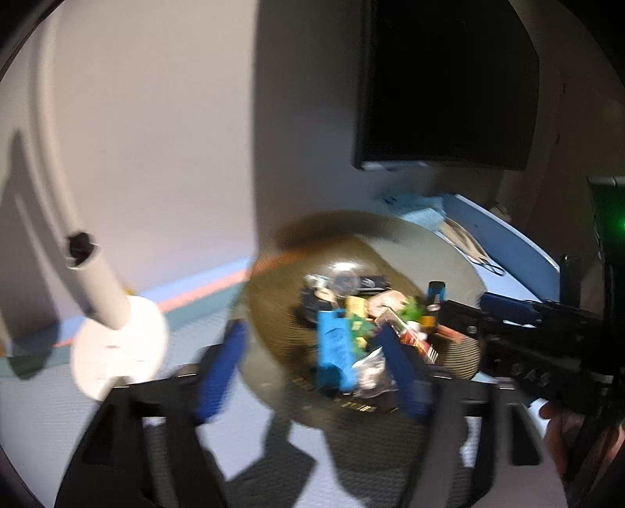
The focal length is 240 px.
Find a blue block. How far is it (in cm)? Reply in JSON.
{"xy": [332, 344], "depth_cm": 16.4}
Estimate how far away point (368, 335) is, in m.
0.235
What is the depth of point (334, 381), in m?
0.148
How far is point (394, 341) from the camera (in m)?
0.101
